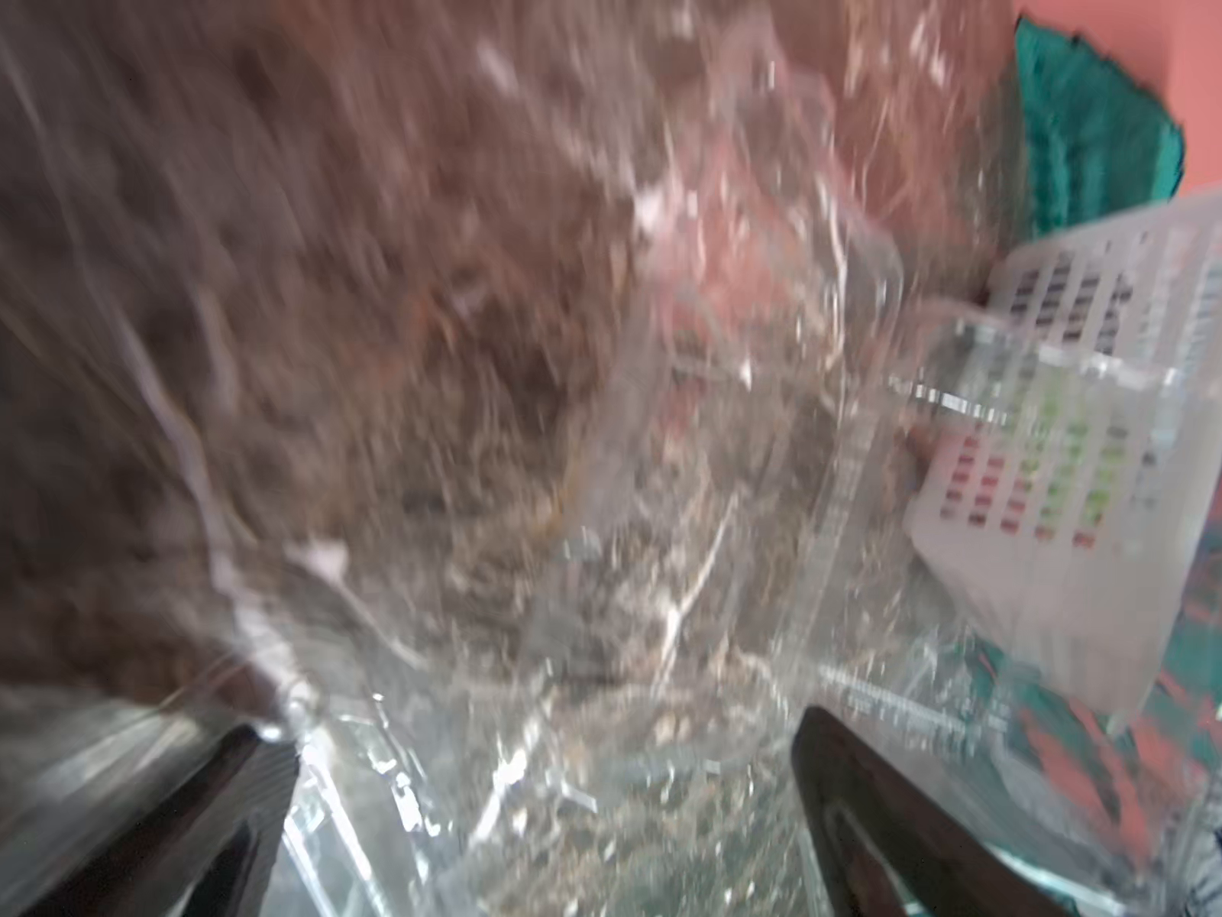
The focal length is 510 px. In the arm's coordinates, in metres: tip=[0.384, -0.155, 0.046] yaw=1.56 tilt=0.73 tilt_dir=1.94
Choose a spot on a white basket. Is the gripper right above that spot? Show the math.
White basket: pixel (1056, 513)
Where the gripper would land: (451, 653)
Offset right in the image ≈ 0.296 m
Offset up in the image ≈ -0.017 m, after correcting for the viewing angle (in raw pixels, the point is above the landing spot)
Image right, in the arm's axes = (cos(yaw), sin(yaw)) = (cos(1.56), sin(1.56)) = (0.011, 1.000)
Image up, in the arm's axes = (-sin(yaw), cos(yaw)) = (-1.000, 0.011)
Move = offset right × image right + offset up × image up = 0.296 × (0.011, 1.000) + (-0.017) × (-1.000, 0.011) = (0.020, 0.296) m
New position = tip + move = (0.384, -0.155) + (0.020, 0.296) = (0.404, 0.141) m
Distance to move = √(0.020² + 0.296²) = 0.297 m
Lined up (within 0.02 m)? 0.297 ≥ 0.02, so no
